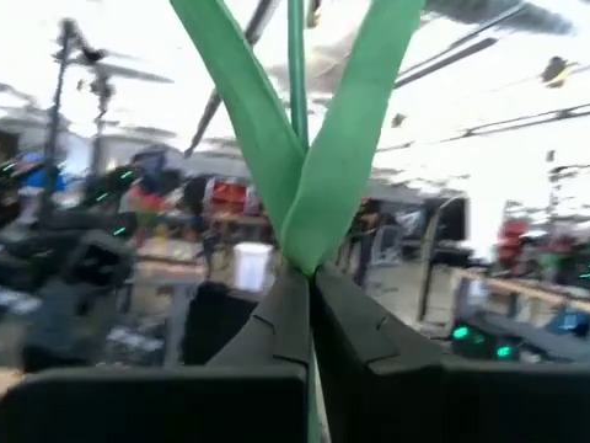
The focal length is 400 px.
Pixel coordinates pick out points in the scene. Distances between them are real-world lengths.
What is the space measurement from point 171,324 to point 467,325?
2.58 meters

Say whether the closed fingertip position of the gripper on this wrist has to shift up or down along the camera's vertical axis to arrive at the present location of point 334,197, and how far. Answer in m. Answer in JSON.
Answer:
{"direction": "up", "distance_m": 0.024}

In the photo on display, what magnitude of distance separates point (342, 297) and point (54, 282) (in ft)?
1.28

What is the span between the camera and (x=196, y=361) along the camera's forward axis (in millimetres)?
2755

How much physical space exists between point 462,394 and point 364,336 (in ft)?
0.10

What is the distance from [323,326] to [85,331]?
36.7cm

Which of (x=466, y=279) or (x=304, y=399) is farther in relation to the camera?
(x=466, y=279)

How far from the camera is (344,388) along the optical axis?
7.3cm

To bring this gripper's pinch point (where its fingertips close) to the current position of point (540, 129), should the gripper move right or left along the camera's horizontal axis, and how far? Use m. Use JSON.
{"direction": "right", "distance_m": 2.420}

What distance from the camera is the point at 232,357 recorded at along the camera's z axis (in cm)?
6.0

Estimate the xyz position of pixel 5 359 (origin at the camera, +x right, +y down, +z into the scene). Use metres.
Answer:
(-1.755, 0.841, 2.262)

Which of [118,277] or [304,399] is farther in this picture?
[118,277]

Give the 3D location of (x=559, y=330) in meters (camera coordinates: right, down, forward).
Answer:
(1.945, 0.802, 3.114)

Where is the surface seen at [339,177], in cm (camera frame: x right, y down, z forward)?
(1.1, -1.1, 10.3)

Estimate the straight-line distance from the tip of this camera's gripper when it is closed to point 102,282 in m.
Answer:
0.36

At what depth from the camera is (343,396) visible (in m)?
0.07

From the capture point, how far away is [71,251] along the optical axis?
0.40 meters

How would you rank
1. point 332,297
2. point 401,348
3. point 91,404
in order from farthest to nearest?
point 332,297, point 401,348, point 91,404

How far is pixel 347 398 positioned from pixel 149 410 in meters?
0.05

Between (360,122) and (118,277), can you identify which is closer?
(360,122)

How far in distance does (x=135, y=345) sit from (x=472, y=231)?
401.8 centimetres

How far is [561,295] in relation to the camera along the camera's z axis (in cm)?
289.3

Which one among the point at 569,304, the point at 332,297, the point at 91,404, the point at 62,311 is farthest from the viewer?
the point at 569,304

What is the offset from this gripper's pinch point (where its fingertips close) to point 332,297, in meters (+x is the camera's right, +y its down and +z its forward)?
(0.007, -0.002, -0.025)

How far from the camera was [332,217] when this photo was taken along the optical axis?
10.3 centimetres

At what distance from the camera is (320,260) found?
0.10 metres

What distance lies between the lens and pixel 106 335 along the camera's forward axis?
0.38 m
